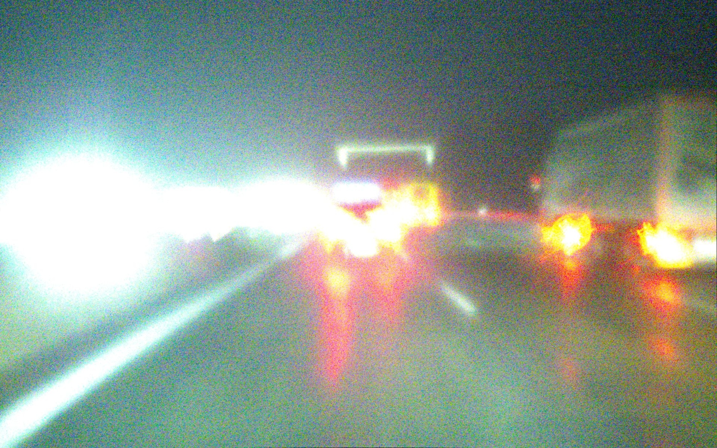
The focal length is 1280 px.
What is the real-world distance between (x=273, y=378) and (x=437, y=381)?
1.42m

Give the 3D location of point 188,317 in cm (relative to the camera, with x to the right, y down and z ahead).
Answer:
(-221, 128, 1682)

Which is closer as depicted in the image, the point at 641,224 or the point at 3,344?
the point at 3,344

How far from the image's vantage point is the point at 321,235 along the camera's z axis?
30.8m

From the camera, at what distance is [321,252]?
30917 millimetres

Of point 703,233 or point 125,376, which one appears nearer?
point 125,376

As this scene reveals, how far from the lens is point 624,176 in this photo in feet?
87.0

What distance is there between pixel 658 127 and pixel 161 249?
1125 centimetres

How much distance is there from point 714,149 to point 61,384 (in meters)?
18.9

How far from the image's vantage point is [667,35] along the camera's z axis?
26412 millimetres

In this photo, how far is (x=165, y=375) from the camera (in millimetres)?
11335

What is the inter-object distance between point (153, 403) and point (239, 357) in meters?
3.01

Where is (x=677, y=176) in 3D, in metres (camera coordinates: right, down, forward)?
(6.63, -0.89, 26.35)

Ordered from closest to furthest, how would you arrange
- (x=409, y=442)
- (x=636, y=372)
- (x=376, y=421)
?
(x=409, y=442) < (x=376, y=421) < (x=636, y=372)

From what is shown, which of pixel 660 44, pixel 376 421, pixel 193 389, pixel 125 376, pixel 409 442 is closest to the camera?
pixel 409 442

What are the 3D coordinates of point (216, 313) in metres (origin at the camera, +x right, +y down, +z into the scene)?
(-2.05, 1.36, 18.81)

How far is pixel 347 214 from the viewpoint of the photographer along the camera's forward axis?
30.9 m

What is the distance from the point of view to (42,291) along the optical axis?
44.3 ft

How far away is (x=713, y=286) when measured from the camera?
26.4 m

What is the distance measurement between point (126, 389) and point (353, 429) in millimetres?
2629

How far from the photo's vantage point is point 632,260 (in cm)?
2672

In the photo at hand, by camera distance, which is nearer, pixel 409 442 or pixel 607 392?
pixel 409 442

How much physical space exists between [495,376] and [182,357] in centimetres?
326
